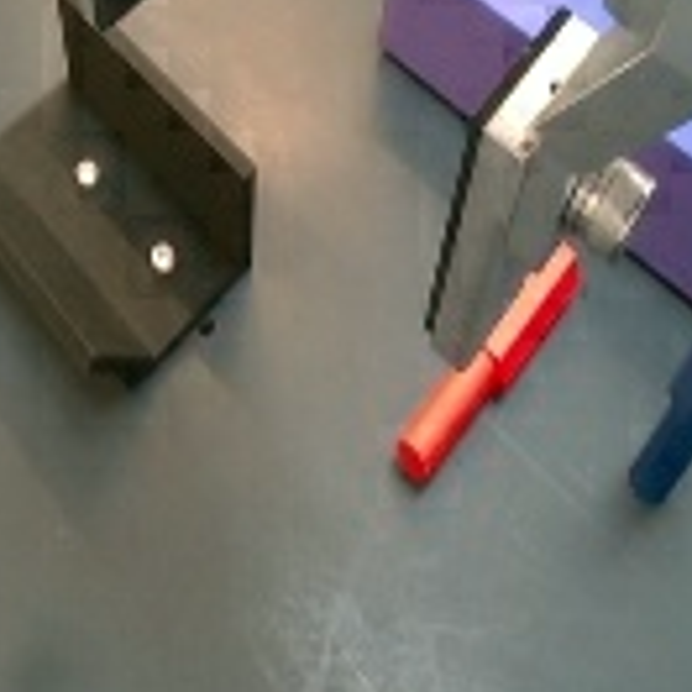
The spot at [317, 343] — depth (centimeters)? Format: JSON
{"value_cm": 34.4}
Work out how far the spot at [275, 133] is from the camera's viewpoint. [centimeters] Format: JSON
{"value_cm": 38.9}
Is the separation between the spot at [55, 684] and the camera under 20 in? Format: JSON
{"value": true}
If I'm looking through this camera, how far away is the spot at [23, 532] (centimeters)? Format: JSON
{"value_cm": 29.6}
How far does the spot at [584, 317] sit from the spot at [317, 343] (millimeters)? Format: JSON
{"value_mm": 116}
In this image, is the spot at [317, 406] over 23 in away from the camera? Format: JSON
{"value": false}
